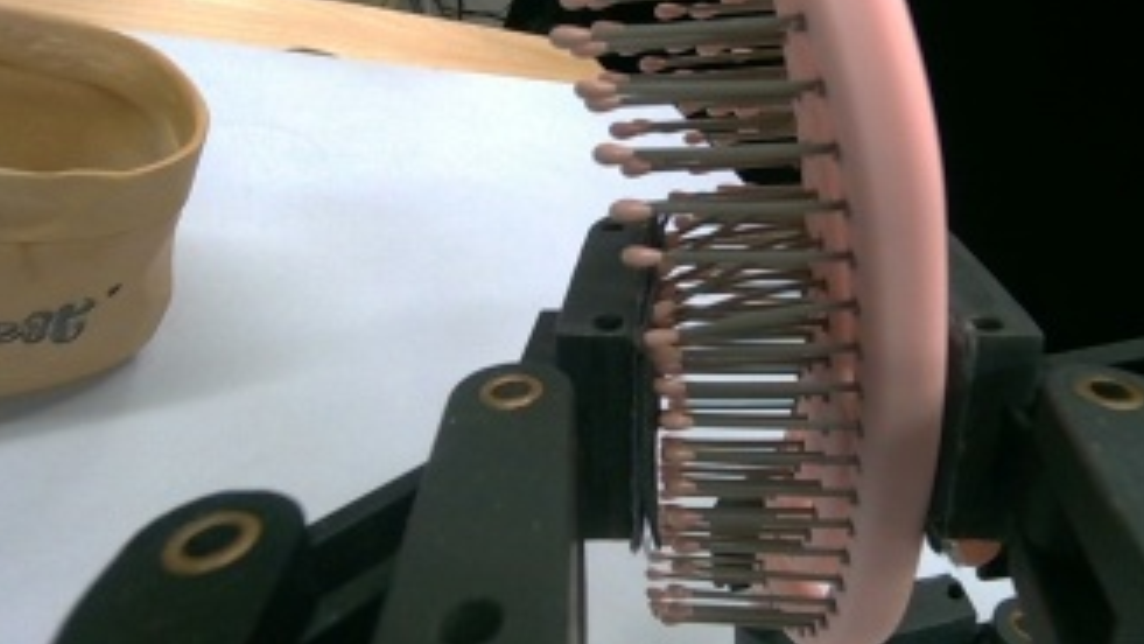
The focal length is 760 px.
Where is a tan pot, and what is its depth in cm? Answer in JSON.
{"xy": [85, 110], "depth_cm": 20.6}
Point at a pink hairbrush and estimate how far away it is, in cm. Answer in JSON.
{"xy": [844, 253], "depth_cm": 7.8}
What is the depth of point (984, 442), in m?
0.08
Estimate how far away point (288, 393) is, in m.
0.24
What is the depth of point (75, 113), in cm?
20.5
